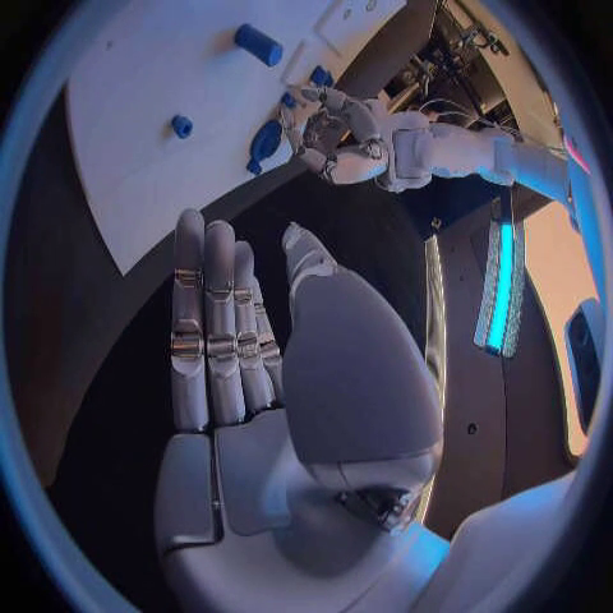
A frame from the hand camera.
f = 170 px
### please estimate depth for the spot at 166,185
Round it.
That's 0.13 meters.

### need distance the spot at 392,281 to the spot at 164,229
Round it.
They're about 1.74 meters apart.

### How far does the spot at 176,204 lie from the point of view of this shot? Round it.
Somewhere near 0.16 meters.

